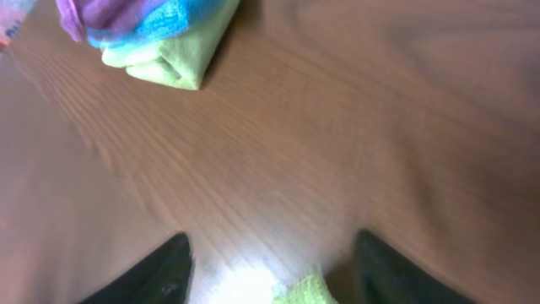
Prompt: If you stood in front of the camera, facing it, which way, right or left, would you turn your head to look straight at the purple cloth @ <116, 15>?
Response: right

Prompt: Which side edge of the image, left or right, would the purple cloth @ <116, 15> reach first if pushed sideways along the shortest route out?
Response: left

